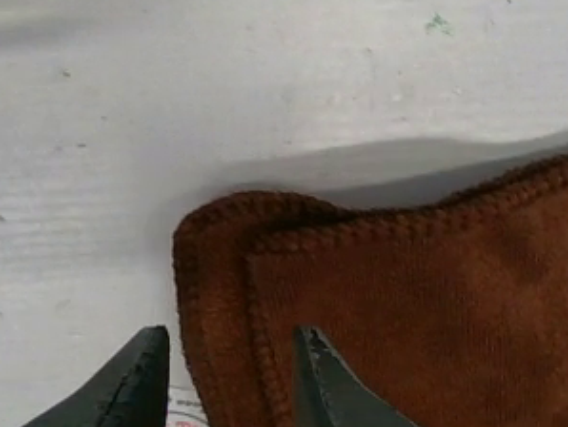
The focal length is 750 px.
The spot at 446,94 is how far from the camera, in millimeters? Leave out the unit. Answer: 187
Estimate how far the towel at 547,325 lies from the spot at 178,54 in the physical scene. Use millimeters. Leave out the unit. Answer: 118
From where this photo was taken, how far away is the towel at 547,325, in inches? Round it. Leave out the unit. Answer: 8
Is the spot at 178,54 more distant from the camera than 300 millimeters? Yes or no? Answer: No.
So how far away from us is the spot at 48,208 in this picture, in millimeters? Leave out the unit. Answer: 187
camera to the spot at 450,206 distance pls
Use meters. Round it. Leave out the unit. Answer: 0.18
